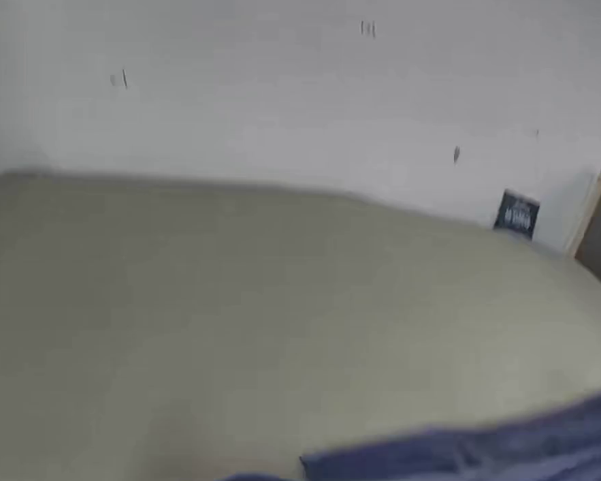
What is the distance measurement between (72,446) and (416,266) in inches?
28.20

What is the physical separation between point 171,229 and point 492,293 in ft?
2.269

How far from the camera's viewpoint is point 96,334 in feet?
1.448

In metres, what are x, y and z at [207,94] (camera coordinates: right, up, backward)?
(-0.222, 0.400, -0.993)

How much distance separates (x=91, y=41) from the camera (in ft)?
2.865

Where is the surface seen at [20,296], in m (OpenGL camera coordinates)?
(-0.419, -0.064, -0.474)

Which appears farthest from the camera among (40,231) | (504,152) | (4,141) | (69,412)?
(504,152)

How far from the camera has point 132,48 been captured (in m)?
0.903

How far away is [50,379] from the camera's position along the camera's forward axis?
0.359m

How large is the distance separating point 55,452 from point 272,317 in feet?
1.140

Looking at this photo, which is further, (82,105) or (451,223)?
(451,223)

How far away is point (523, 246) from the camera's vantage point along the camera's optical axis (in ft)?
3.791

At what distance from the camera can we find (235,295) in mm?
585

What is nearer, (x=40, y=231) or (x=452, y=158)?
(x=40, y=231)

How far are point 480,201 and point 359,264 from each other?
2.273ft

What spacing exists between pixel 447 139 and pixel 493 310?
0.580 m

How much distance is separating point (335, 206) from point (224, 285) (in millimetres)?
518

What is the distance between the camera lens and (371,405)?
447mm

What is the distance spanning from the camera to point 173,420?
358mm

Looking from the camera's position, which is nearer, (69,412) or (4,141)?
(69,412)

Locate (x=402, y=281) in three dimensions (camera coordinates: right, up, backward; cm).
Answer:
(19.9, -7.0, -74.5)

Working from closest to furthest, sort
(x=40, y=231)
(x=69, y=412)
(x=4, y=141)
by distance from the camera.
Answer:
(x=69, y=412)
(x=40, y=231)
(x=4, y=141)

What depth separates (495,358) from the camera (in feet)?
1.967
